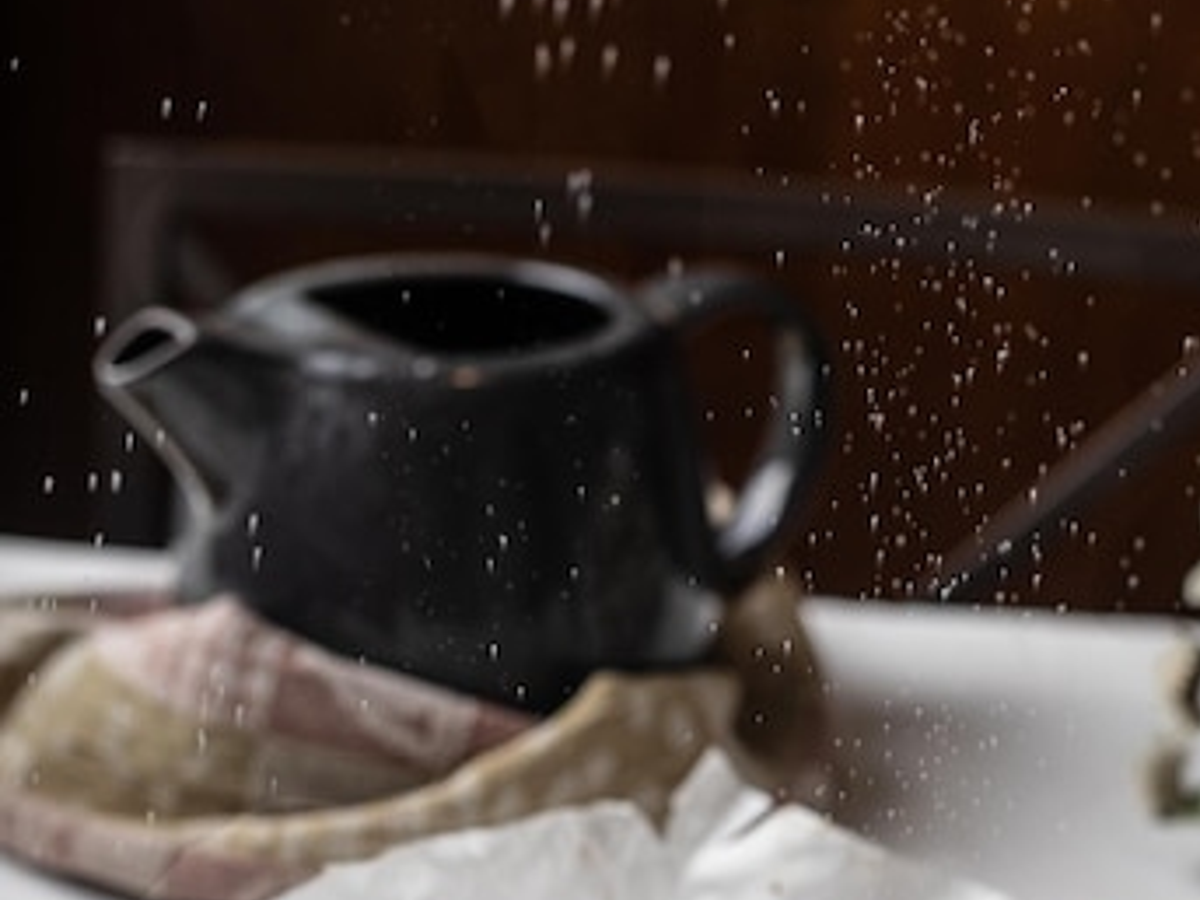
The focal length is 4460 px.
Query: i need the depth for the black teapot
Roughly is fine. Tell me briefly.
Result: Somewhere near 1.2 m.
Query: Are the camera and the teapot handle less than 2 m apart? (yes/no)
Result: Yes.
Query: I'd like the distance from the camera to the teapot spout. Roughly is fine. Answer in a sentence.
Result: The depth is 1.2 m.
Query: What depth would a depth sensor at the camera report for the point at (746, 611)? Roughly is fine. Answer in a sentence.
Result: The point at (746, 611) sits about 1.3 m away.
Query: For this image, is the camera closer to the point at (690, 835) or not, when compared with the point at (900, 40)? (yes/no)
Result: No.
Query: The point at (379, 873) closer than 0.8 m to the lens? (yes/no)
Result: No.
